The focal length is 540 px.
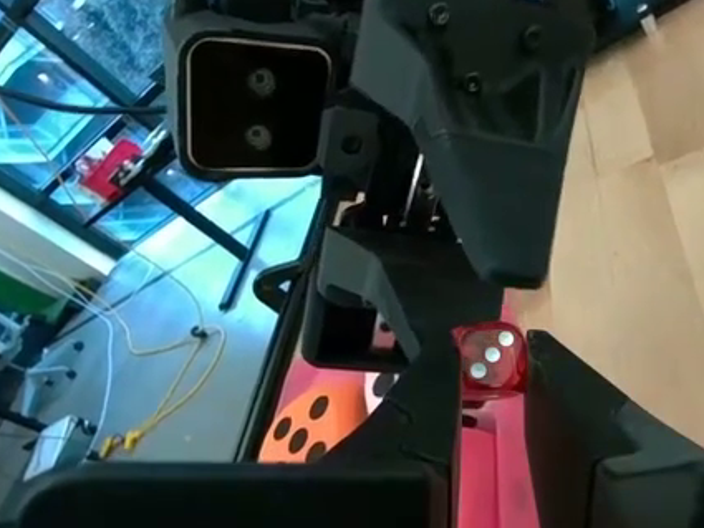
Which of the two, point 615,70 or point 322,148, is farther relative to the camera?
point 615,70

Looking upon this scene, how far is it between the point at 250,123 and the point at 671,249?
28.0cm

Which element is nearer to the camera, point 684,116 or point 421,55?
point 421,55

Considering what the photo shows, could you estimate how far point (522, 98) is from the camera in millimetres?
125

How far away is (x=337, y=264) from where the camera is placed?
17.5 cm

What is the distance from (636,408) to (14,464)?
403.9 centimetres

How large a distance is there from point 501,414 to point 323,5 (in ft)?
0.624

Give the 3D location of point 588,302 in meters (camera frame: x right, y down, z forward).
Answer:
(0.158, 0.025, 0.339)

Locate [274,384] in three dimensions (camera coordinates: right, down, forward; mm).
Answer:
(-71, 114, 523)

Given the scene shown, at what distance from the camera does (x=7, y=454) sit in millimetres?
3465

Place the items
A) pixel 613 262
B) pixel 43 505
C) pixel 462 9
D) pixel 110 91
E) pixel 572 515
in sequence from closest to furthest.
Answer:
pixel 43 505 < pixel 572 515 < pixel 462 9 < pixel 613 262 < pixel 110 91

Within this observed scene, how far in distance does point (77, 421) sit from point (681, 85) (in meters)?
3.440

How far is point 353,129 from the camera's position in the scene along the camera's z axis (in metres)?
0.167

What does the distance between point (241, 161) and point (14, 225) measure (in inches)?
178.14

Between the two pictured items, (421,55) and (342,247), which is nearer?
(421,55)

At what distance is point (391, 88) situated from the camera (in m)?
0.135

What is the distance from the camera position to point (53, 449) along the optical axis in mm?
3142

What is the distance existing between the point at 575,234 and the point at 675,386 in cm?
14.7

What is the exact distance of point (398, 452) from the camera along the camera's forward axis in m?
0.060

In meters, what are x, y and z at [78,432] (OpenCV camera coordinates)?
(-1.453, 0.911, 3.101)

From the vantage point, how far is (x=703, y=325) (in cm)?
27.6

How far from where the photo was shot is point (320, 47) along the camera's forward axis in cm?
16.0

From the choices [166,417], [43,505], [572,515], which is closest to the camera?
[43,505]
